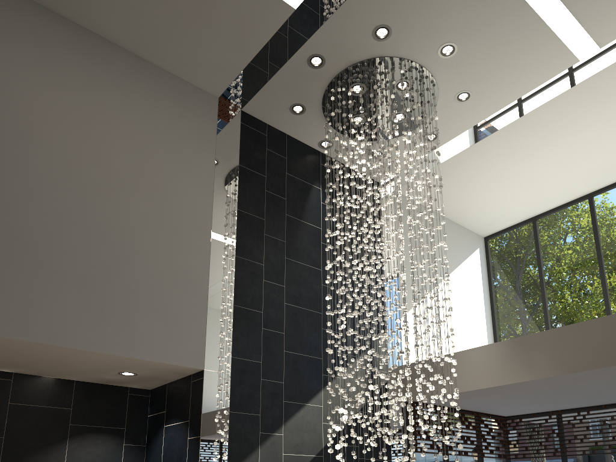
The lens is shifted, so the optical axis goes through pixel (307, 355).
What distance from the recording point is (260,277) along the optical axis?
224 inches

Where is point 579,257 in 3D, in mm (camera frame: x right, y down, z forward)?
(4011, -1448, 7676)

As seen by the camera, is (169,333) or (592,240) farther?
(592,240)

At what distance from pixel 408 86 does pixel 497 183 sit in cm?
246

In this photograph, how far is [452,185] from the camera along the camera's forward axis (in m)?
7.49

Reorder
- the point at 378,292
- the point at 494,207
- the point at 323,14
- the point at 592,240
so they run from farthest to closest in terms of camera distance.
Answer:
the point at 494,207 > the point at 592,240 > the point at 378,292 > the point at 323,14

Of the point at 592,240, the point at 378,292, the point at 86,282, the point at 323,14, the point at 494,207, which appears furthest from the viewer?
the point at 494,207

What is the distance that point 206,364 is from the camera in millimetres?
5052

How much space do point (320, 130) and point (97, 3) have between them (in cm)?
268

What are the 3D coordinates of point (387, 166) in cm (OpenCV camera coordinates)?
(108, -257, 705)

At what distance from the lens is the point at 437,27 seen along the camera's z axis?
495cm

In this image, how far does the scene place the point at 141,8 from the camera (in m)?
4.75

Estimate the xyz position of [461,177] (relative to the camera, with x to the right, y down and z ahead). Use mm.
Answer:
(2153, -2509, 7294)

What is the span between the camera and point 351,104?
17.9 ft

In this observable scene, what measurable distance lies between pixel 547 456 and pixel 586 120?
446 cm

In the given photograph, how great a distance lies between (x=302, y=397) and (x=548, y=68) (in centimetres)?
434

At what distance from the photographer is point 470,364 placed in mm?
6121

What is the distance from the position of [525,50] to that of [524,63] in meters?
0.18

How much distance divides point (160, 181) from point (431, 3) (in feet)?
9.83

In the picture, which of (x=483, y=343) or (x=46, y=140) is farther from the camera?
(x=483, y=343)

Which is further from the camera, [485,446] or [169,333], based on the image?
[485,446]

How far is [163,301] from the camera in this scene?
16.1 ft

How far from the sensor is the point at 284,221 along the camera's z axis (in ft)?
20.0
